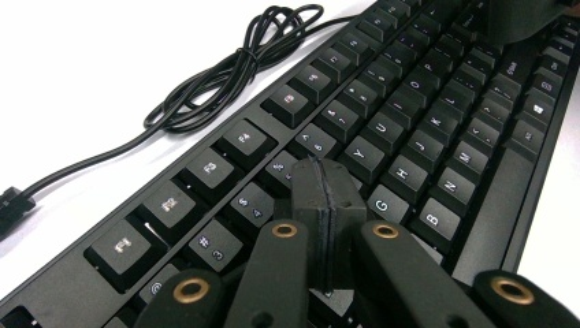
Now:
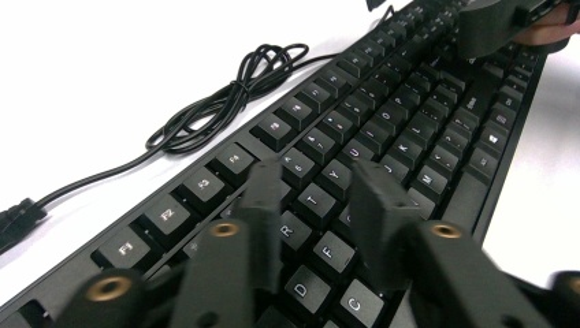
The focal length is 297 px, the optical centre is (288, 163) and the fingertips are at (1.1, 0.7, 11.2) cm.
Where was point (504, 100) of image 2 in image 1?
[548, 64]
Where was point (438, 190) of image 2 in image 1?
[478, 170]
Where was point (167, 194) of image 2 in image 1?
[168, 181]
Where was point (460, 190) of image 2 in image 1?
[502, 169]
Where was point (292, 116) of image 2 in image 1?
[308, 87]
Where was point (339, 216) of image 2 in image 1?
[368, 201]
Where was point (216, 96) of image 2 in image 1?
[221, 66]
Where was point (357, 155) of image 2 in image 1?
[384, 130]
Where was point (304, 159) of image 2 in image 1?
[324, 136]
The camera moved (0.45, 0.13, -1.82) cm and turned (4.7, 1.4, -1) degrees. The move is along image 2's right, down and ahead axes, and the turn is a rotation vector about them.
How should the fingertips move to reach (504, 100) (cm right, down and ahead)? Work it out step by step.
Match in image 1: (548, 64)
Lens distortion: small
Without the rotation = (548, 64) rotated by (-4.7, -1.4, 1) degrees = (531, 96)
Parallax in x = 531 - 504 = 27 px
Pixels from centre = 531 - 288 = 243 px
Depth = (focal length × move right - pixels from centre × move ahead) / parallax = (297 × 0.45 - 243 × (-1.82)) / 27 = (133.65 - (-442.26)) / 27 = 575.91 / 27 = 21.3 cm
Right of the camera = (x - centre x) × depth / focal length = (504 - 288) × 21.3 / 297 = 15.5 cm
Down from the camera = (y - centre y) × depth / focal length = (100 - 163) × 21.3 / 297 = -4.5 cm
From the fingertips = (right, down, depth) - fingertips = (15.5, -4.5, 21.3) - (1.1, 0.7, 11.2) = (14.4, -5.2, 10.1) cm
Between the fingers? no
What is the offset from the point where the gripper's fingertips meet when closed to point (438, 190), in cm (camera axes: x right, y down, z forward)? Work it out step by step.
Match in image 1: (478, 170)
Lens distortion: small
Without the rotation = (478, 170) rotated by (-4.7, -1.4, 1) degrees = (469, 197)
Parallax in x = 469 - 438 = 31 px
Pixels from centre = 469 - 288 = 181 px
Depth = (focal length × move right - pixels from centre × move ahead) / parallax = (297 × 0.45 - 181 × (-1.82)) / 31 = (133.65 - (-329.42)) / 31 = 463.07 / 31 = 14.9 cm
Right of the camera = (x - centre x) × depth / focal length = (438 - 288) × 14.9 / 297 = 7.5 cm
Down from the camera = (y - centre y) × depth / focal length = (190 - 163) × 14.9 / 297 = 1.4 cm
From the fingertips = (right, down, depth) - fingertips = (7.5, 1.4, 14.9) - (1.1, 0.7, 11.2) = (6.4, 0.7, 3.7) cm
Between the fingers? no
